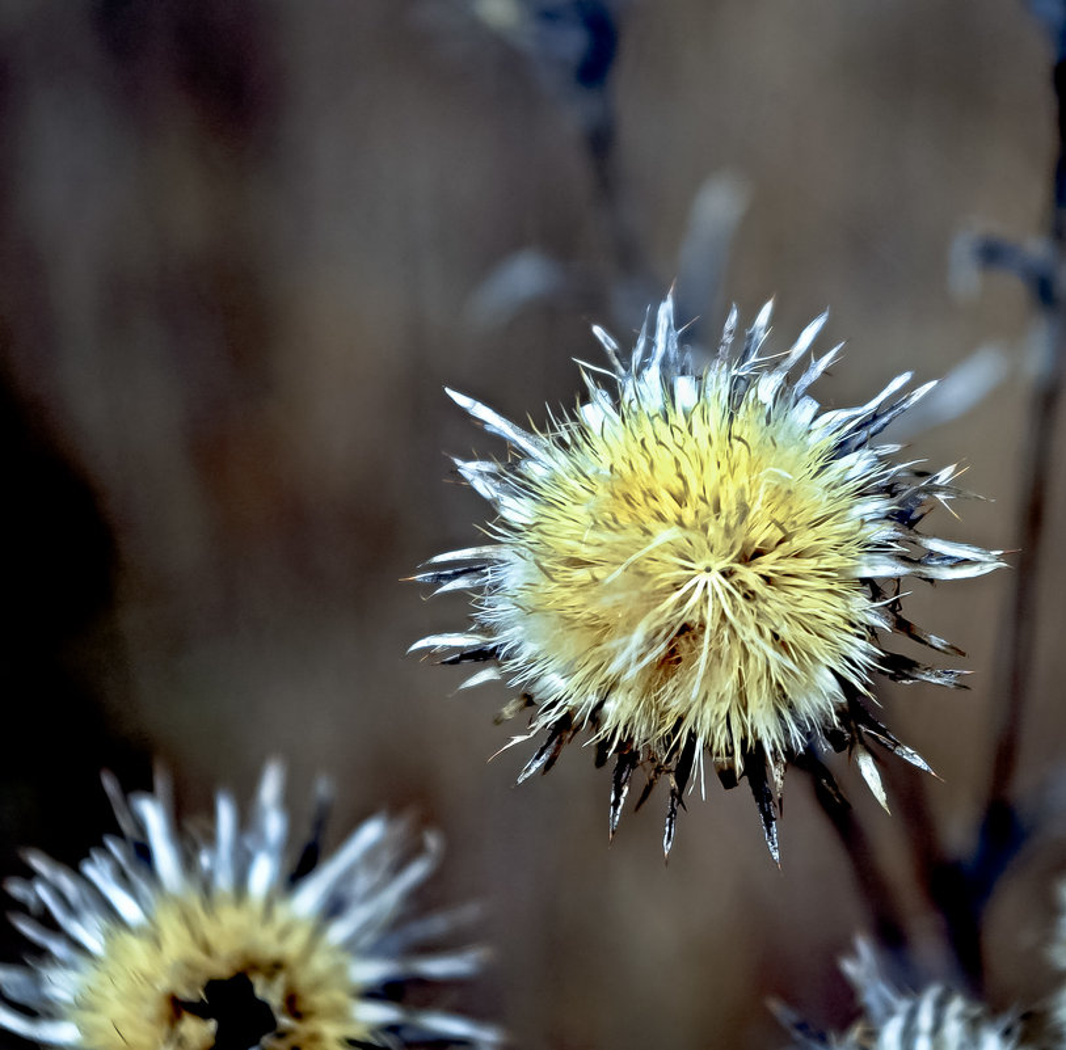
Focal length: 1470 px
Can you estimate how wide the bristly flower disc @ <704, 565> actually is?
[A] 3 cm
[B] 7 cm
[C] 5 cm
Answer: A
